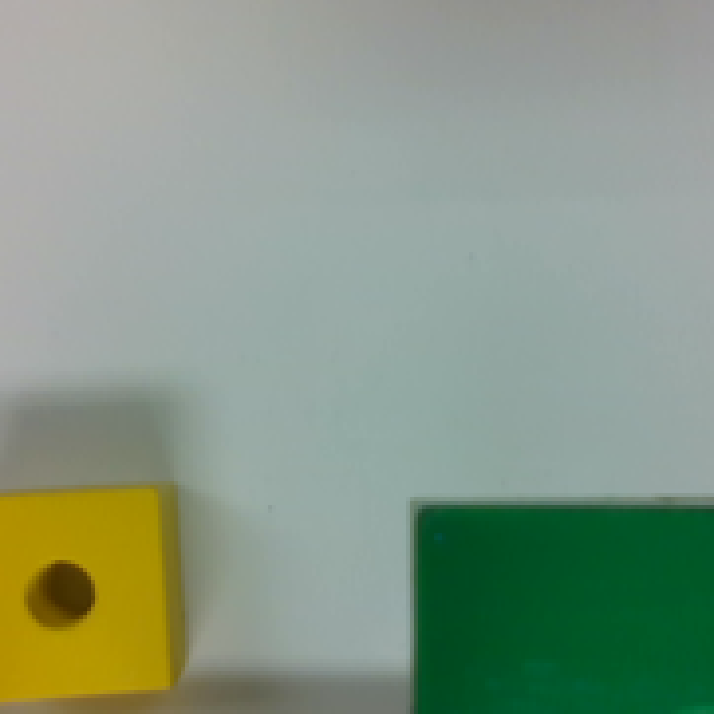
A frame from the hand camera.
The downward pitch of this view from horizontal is 89 degrees.
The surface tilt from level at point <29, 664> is 1 degree.
